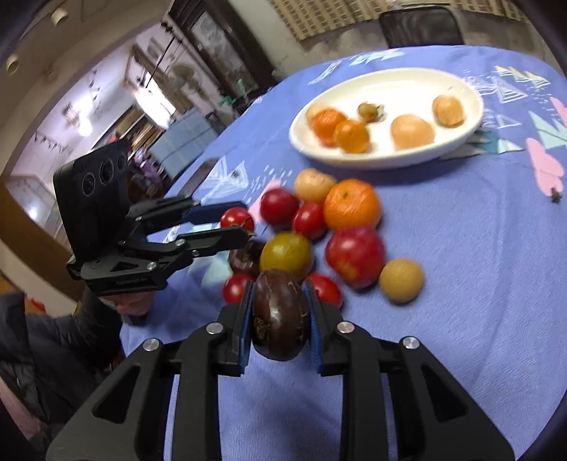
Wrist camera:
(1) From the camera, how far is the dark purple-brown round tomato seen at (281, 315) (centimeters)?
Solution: 8.2 centimetres from the camera.
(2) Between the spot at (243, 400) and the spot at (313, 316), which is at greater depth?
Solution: I'd go with the spot at (243, 400).
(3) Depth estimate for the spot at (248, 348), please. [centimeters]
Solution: 8.0 centimetres from the camera.
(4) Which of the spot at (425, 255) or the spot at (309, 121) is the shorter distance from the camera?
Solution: The spot at (425, 255) sits closer.
